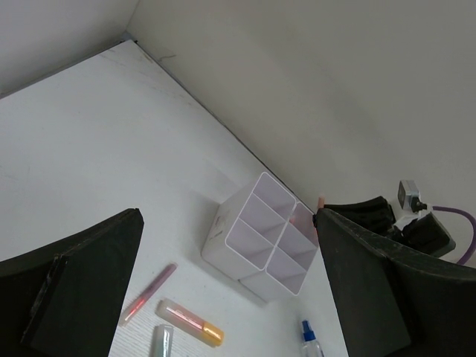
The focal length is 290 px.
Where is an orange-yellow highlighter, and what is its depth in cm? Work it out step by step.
Position in the image: (171, 312)
Opposite edges: (158, 304), (222, 342)
Size in pixels = sqrt((222 - 158)^2 + (342 - 304)^2) = 74 px
Physical size ≈ 11.8 cm
Distance = focal length * physical size / size in pixels = 290 * 11.8 / 74 = 46.2 cm
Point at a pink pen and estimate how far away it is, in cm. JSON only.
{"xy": [128, 314], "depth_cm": 38.9}
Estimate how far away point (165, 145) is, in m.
0.596
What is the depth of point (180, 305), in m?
0.442
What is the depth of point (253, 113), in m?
0.770
